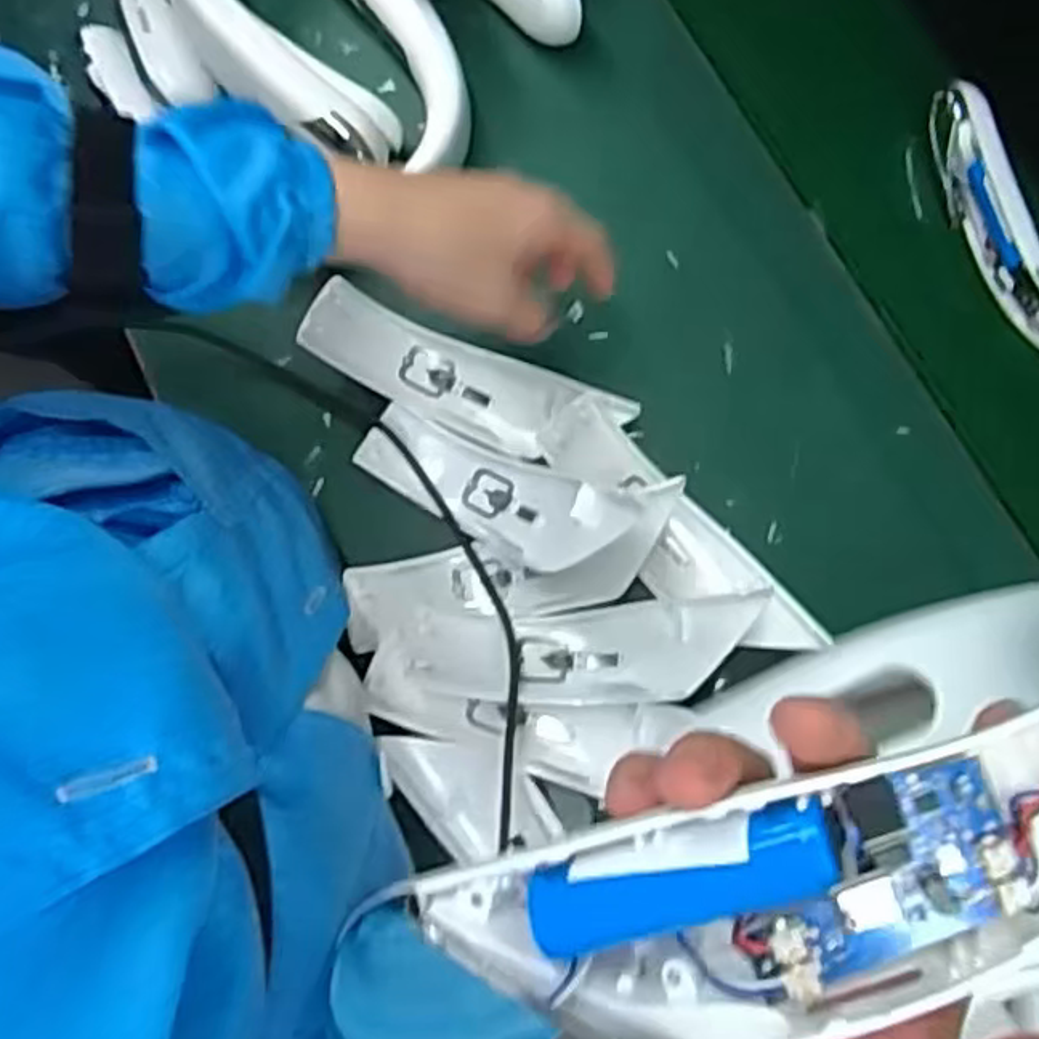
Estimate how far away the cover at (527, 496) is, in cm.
50.5
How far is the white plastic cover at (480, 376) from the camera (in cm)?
52.9
